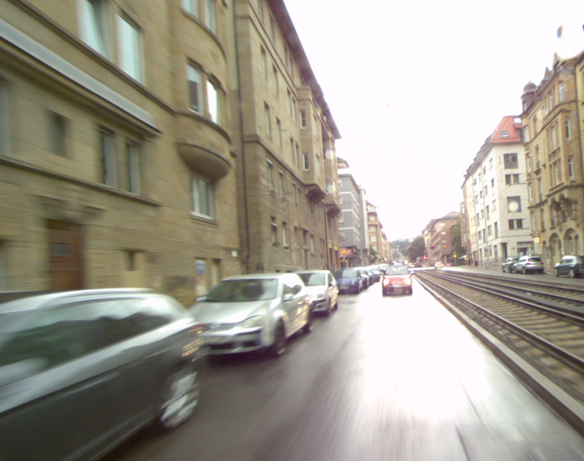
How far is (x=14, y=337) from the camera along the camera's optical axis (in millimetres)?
3136

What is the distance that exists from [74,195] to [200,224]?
5565mm

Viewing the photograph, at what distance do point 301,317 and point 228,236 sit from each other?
900cm

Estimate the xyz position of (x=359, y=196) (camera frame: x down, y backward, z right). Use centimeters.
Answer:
(-629, -7445, 1298)

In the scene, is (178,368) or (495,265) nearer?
(178,368)

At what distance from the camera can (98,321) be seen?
3.80m

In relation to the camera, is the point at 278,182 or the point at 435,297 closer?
the point at 435,297

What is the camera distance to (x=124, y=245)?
11133 mm

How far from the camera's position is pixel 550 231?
3706cm

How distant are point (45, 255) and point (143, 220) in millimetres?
2878

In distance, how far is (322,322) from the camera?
39.8 ft

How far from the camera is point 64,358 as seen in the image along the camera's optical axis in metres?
3.32

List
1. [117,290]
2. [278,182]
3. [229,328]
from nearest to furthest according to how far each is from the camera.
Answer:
1. [229,328]
2. [117,290]
3. [278,182]

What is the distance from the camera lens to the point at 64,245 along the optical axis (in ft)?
32.6

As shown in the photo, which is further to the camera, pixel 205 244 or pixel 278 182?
pixel 278 182

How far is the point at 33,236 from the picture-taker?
902cm

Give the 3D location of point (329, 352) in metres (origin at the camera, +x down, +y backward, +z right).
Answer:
(2.38, -7.74, 0.78)

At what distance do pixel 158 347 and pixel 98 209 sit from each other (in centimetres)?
700

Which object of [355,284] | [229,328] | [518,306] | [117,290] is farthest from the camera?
[355,284]

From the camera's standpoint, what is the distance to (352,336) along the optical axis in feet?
30.3

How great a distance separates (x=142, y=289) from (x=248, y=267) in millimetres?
9766

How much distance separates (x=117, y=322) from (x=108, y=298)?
6.84 meters

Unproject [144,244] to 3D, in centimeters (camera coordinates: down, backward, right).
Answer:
(42, -1188, -361)
